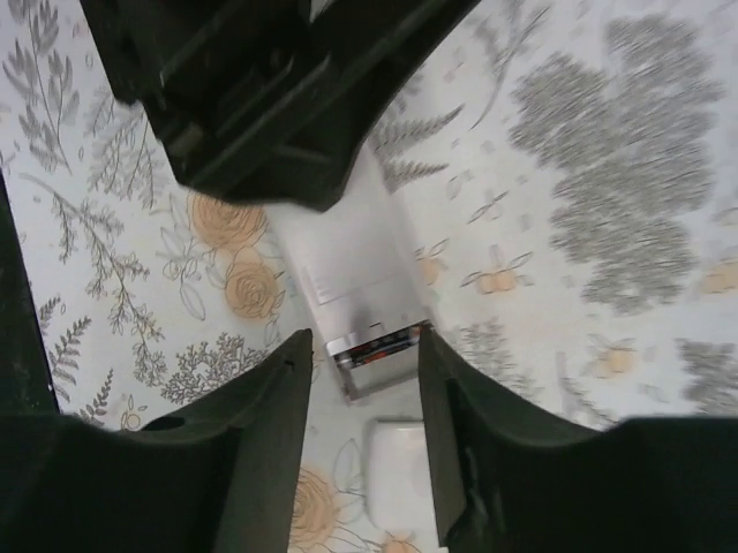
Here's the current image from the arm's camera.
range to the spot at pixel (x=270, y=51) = 11 centimetres
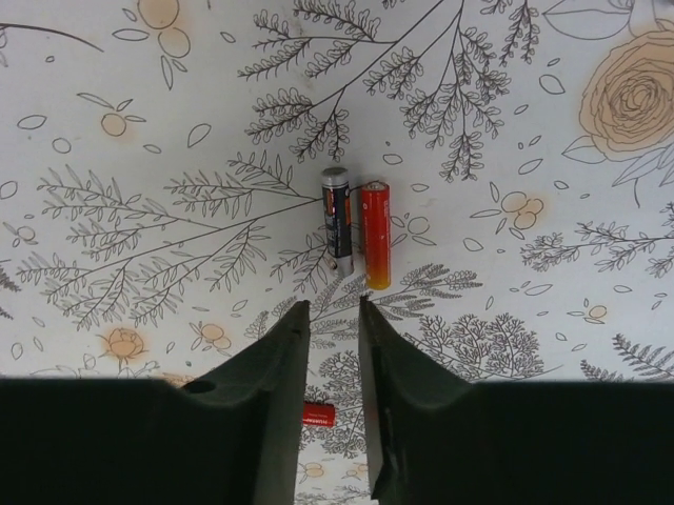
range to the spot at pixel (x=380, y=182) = 15 centimetres
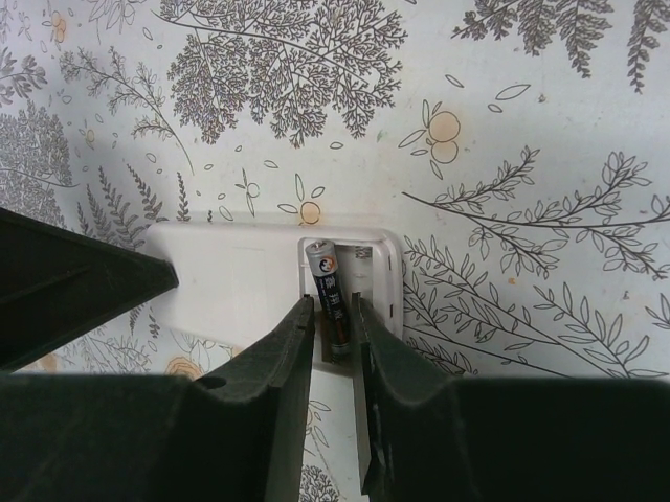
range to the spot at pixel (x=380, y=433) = 8 centimetres
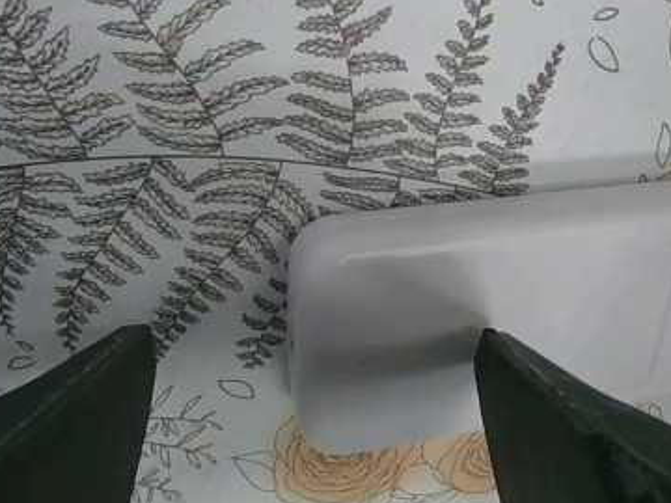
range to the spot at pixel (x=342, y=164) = 15 centimetres
